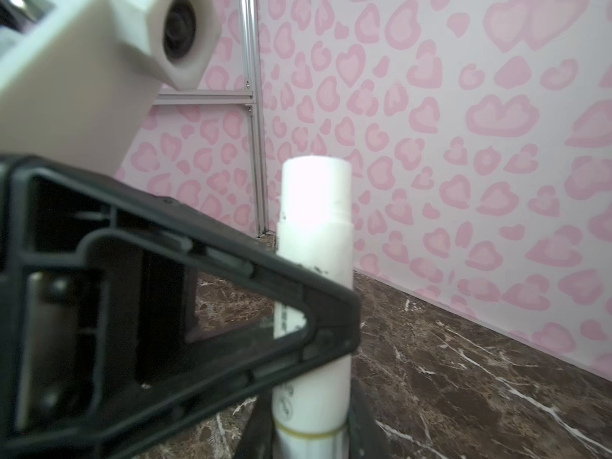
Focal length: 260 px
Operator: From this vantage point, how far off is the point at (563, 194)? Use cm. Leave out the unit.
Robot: 42.0
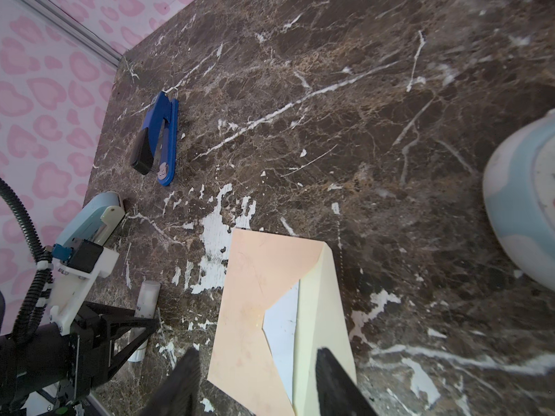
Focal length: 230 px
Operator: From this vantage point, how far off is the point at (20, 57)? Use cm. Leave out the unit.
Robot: 49.7
